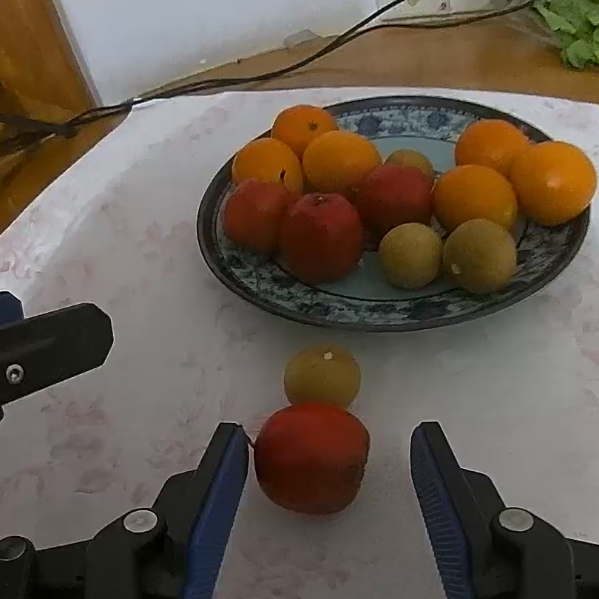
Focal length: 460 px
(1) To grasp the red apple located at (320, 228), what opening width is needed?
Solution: Probably around 3.1 cm.
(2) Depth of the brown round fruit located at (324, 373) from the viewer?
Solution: 13.3 cm, roughly.
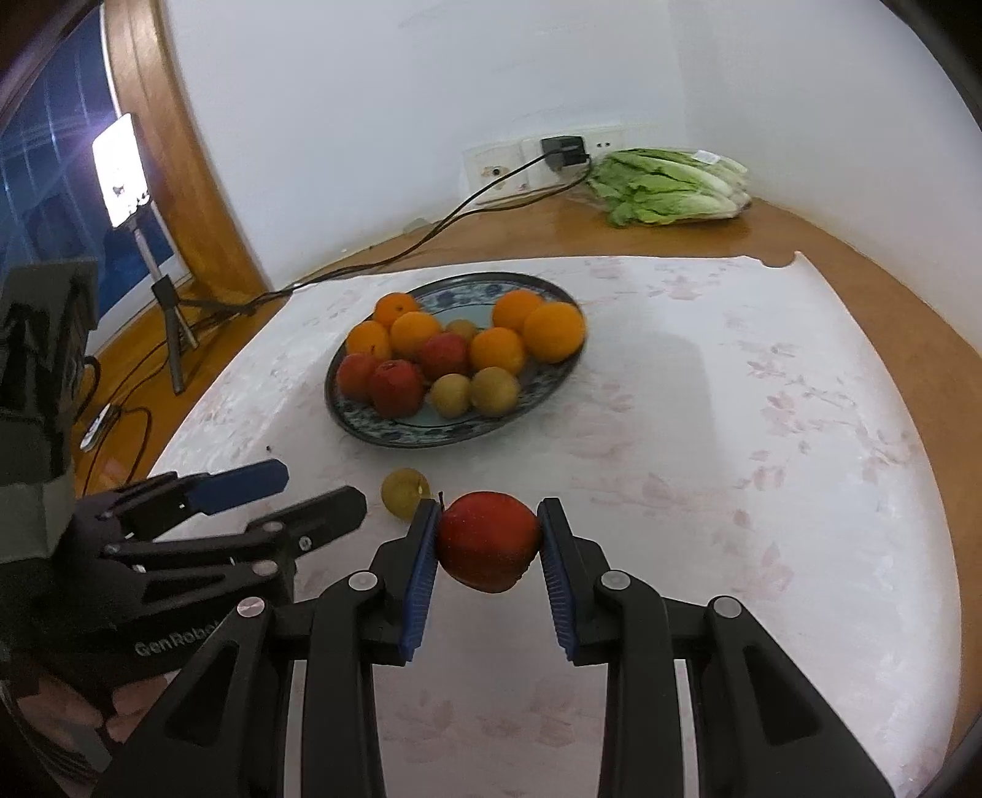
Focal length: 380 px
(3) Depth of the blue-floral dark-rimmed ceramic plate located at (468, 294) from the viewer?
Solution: 29.6 cm, roughly.
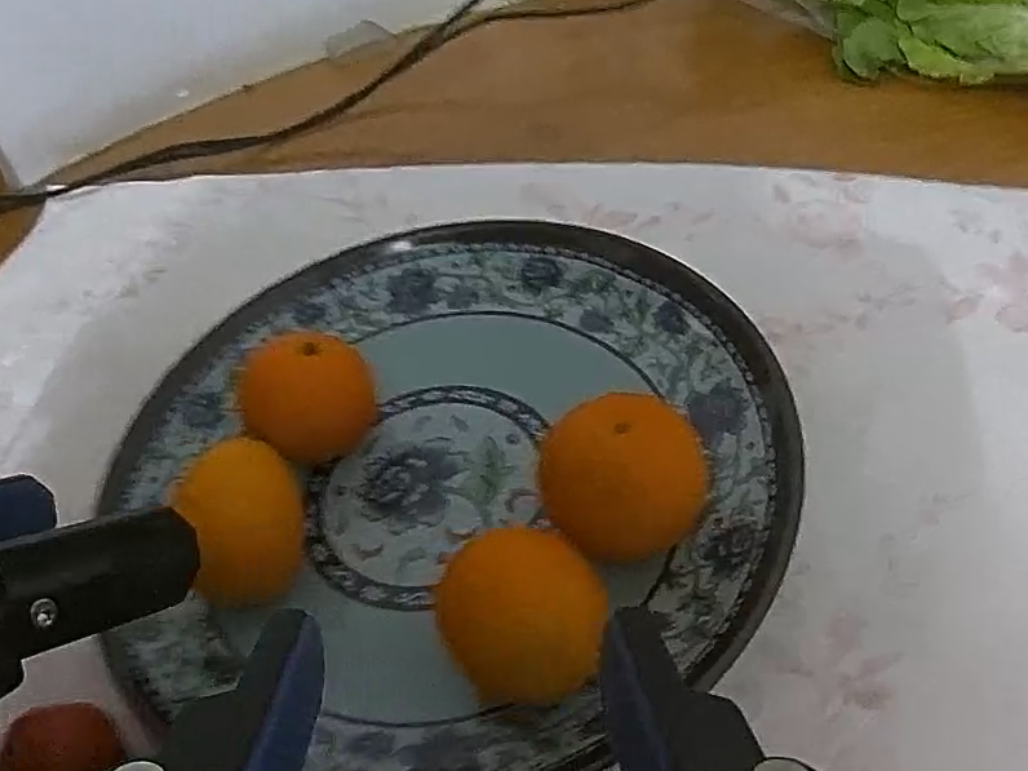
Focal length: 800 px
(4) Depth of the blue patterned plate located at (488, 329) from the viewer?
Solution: 23.0 cm, roughly.
